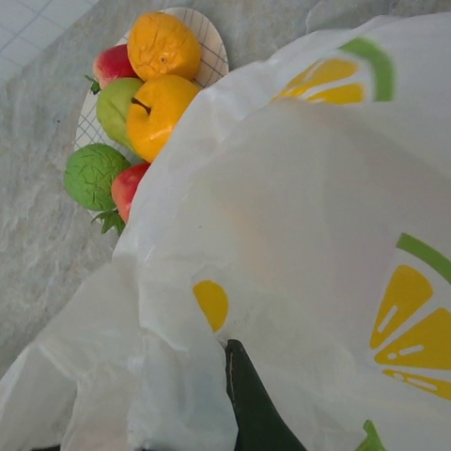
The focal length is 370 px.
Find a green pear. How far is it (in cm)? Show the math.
Position in the image: (115, 98)
Opposite edges: (112, 138), (122, 78)
Size in pixels = √((122 - 112)² + (138 - 78)²) = 61 px
Real size ≈ 5.8 cm
Distance from the camera = focal length × real size / size in pixels = 370 × 5.8 / 61 = 35.2 cm
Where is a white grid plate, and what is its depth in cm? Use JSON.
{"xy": [215, 65], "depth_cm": 35.5}
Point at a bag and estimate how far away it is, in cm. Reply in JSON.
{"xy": [332, 237], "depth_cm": 19.3}
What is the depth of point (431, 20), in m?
0.206
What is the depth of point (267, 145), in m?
0.191
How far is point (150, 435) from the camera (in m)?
0.074
